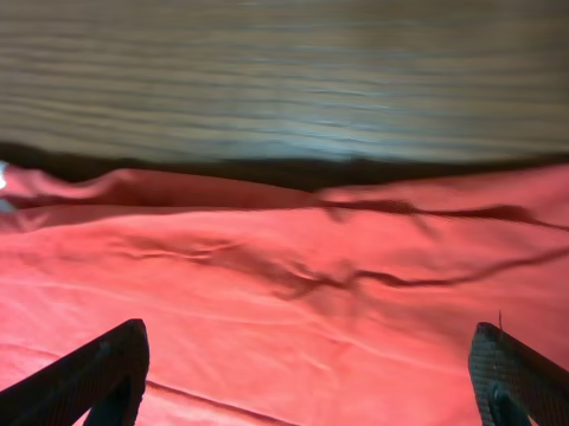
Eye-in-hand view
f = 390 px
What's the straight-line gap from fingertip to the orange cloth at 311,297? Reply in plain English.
Straight-line range from the fingertips to the orange cloth at 311,297: 8.7 cm.
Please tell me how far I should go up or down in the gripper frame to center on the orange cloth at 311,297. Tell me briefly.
It's 4.2 cm down in the gripper's frame.
